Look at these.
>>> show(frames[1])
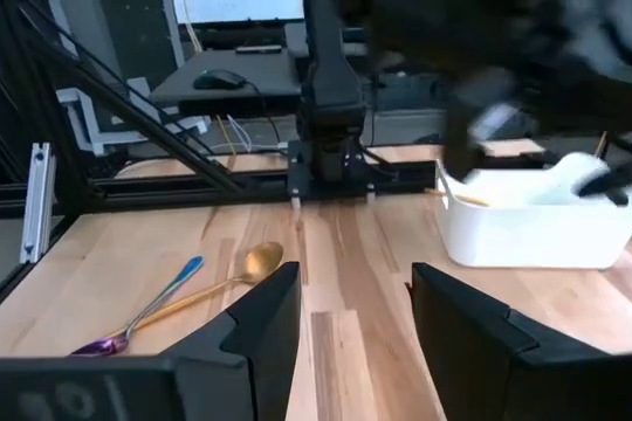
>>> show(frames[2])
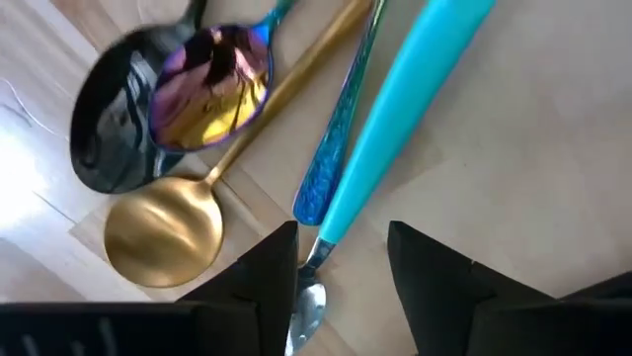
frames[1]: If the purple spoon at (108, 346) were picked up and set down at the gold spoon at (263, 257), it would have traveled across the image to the right.
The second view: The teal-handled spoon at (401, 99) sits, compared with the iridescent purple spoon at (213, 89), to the right in the photo.
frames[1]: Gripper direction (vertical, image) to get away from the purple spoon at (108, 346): up.
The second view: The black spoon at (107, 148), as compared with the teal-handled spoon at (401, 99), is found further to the left in the image.
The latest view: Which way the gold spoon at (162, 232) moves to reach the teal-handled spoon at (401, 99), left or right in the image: right.
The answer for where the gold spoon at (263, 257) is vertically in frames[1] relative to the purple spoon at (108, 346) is up.
